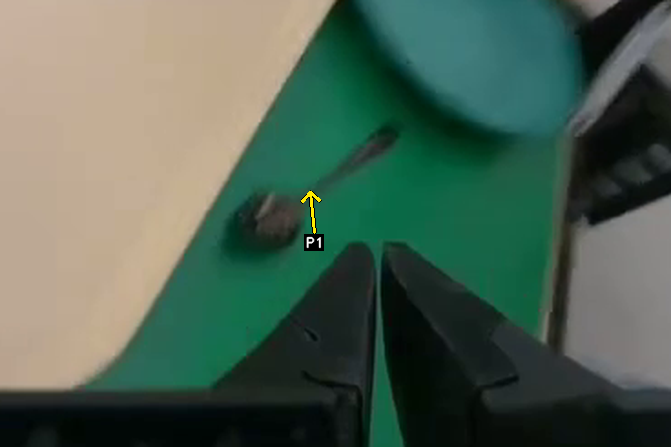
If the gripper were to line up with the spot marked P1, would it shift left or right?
Left.
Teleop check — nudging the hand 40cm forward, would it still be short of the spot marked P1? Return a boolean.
False
